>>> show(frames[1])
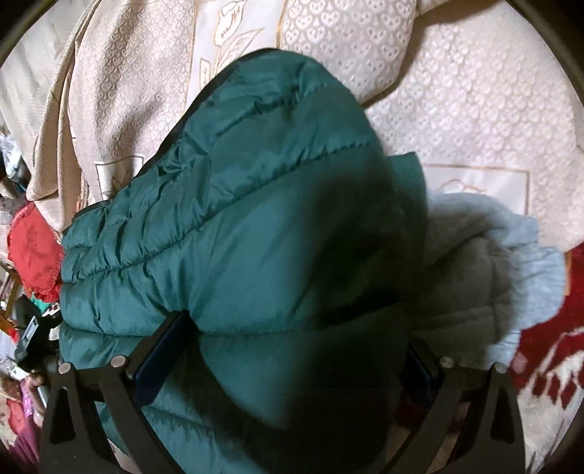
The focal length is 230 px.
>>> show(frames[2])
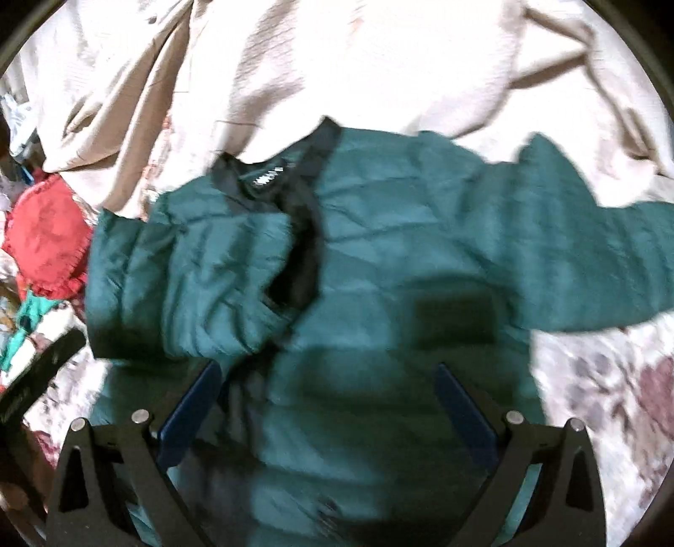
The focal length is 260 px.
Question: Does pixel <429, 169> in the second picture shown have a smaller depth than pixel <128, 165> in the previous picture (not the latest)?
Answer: yes

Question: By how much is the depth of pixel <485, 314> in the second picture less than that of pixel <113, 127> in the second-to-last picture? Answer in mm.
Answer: 42 millimeters

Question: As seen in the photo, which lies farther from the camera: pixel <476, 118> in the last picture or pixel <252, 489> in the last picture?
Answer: pixel <476, 118> in the last picture

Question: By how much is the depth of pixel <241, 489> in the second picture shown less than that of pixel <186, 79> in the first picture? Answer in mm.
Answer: 64 millimeters

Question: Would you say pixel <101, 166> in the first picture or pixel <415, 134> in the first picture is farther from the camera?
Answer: pixel <101, 166> in the first picture

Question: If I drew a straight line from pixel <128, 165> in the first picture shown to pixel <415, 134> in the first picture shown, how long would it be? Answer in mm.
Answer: about 357 millimeters

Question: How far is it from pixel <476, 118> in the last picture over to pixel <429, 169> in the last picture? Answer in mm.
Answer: about 113 millimeters

